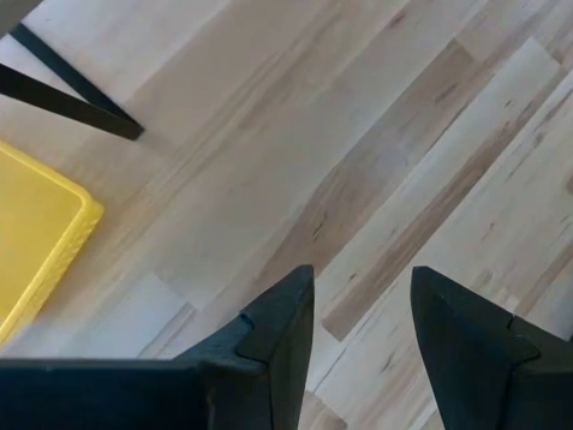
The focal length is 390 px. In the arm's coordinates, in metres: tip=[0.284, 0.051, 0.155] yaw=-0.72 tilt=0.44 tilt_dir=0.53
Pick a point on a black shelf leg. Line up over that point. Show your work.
Black shelf leg: at (61, 96)
Going straight down, the gripper lands at: (314, 260)
Offset right in the image ~ -0.124 m
Offset up in the image ~ 0.079 m
Image right, in the arm's axes = (cos(yaw), sin(yaw)) = (cos(-0.72), sin(-0.72)) = (0.752, -0.659)
Image up, in the arm's axes = (-sin(yaw), cos(yaw)) = (0.659, 0.752)
Move = offset right * image right + offset up * image up = -0.124 * (0.752, -0.659) + 0.079 * (0.659, 0.752) = (-0.041, 0.141) m
Target = tip + move = (0.284, 0.051) + (-0.041, 0.141) = (0.243, 0.192) m
Distance to move = sqrt((-0.041)**2 + 0.141**2) = 0.147 m
Lined up already (within 0.02 m)? 0.147 >= 0.02, so no
